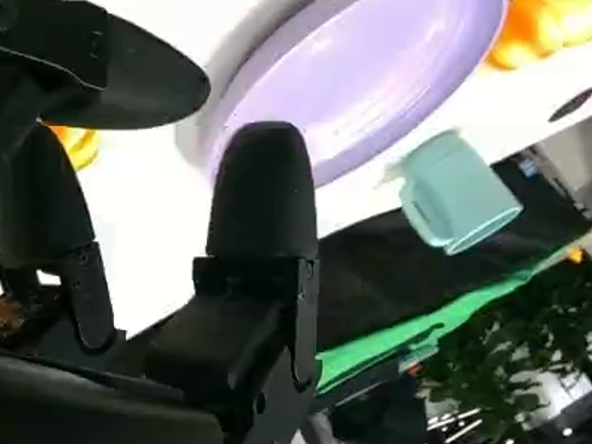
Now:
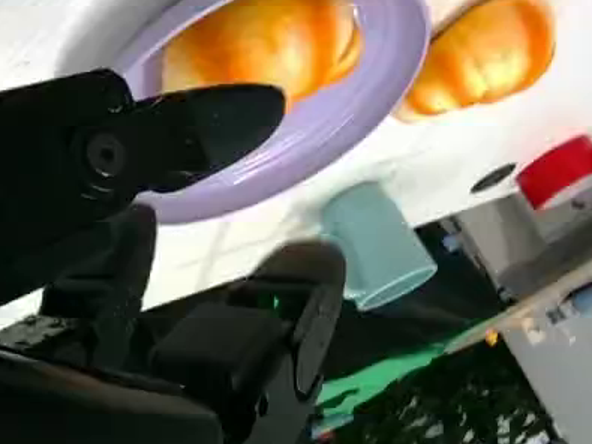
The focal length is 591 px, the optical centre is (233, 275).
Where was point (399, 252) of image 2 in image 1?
[483, 196]
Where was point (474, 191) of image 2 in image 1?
[552, 120]
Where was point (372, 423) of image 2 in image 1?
[455, 352]
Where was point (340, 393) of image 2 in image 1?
[428, 328]
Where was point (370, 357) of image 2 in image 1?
[455, 292]
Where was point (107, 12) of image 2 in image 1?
[224, 43]
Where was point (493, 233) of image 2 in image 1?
[571, 147]
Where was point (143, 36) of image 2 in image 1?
[257, 60]
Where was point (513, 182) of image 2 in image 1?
out of view
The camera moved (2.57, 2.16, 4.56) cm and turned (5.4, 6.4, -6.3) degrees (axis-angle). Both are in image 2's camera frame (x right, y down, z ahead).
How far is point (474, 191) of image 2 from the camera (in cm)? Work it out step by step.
Same point in image 1: (552, 120)
Lens distortion: small
With the camera's turn undone = (552, 120) rotated by (-5.4, -6.4, 6.3) degrees = (478, 214)
Disparity in y = 214 - 191 = 23 px
Pixels from centre = 214 - 275 = -61 px
Depth = (focal length × move down - pixels from centre × move ahead) / disparity = (591 × 2.16 - (-61) × 4.56) / 23 = (1276.56 - (-278.16)) / 23 = 1554.72 / 23 = 67.6 cm
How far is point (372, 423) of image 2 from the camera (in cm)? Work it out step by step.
Same point in image 1: (455, 352)
Lens distortion: small
With the camera's turn undone = (455, 352) rotated by (-5.4, -6.4, 6.3) degrees = (373, 426)
Disparity in y = 426 - 423 = 3 px, too small to triangulate
Depth by eye ≈ 406.4 cm
